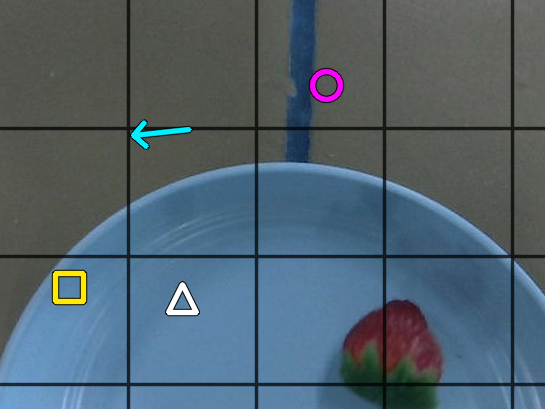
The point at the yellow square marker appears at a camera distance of 19 centimetres.
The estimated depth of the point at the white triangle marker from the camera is 20 centimetres.
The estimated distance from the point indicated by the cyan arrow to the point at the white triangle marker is 6 centimetres.
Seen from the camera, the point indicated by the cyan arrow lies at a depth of 21 centimetres.
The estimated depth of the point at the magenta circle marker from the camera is 21 centimetres.
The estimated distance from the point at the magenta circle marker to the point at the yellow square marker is 12 centimetres.
